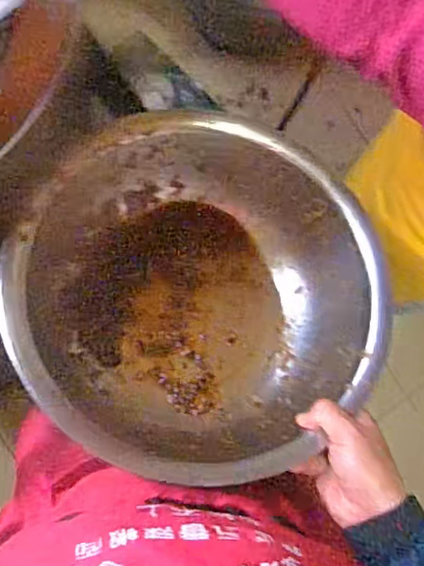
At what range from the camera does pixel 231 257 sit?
0.611 m

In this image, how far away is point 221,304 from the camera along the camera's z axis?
599 mm

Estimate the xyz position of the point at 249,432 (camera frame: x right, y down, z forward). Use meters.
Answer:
(0.036, 0.144, 0.549)

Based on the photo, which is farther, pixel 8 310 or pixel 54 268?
pixel 54 268

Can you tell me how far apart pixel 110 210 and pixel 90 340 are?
13.2 cm

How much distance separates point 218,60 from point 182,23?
0.128 m

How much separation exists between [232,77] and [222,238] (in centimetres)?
99.3

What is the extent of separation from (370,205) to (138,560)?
0.535 metres

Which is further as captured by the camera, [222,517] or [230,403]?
[230,403]

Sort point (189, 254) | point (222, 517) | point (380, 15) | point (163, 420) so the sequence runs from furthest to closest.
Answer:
point (189, 254)
point (163, 420)
point (380, 15)
point (222, 517)

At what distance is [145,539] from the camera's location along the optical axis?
342mm

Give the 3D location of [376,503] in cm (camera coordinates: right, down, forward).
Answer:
(12.6, 16.9, 43.7)

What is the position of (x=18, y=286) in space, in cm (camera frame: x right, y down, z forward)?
(-16.1, 0.3, 47.4)

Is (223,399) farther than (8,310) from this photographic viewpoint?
Yes

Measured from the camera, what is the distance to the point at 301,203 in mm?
587

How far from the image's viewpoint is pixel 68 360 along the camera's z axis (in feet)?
1.765

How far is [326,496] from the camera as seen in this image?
0.468 metres

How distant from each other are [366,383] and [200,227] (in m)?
0.234

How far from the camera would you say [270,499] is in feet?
1.496

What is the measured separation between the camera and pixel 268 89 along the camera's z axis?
1466 millimetres

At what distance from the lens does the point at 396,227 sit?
0.681 meters

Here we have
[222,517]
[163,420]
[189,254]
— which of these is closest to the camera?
[222,517]

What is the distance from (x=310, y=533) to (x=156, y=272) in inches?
11.46
